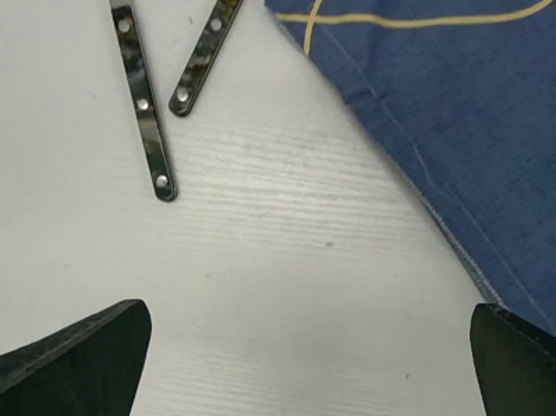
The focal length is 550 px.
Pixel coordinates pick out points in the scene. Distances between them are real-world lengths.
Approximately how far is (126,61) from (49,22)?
0.057m

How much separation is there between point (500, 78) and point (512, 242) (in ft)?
0.322

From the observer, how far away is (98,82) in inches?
13.44

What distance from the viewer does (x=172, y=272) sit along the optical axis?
330mm

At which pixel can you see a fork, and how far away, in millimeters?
[140,75], 329 millimeters

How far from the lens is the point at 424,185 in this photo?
31.7cm

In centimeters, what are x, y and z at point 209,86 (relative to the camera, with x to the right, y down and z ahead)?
(-4.0, -7.2, 33.6)

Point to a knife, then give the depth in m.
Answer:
(222, 28), 0.332 m

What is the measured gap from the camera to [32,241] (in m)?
0.338

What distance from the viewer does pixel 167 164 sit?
1.081 feet

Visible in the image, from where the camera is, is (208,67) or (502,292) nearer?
(502,292)

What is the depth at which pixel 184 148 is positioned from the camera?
33.5 centimetres

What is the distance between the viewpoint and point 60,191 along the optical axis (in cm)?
33.9

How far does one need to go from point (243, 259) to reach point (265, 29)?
138mm

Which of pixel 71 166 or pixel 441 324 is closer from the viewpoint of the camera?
pixel 441 324

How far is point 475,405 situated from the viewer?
1.016 ft

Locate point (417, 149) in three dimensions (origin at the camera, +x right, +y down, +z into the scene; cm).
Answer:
(8.2, -3.4, 31.8)

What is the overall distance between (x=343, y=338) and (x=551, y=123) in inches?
7.05
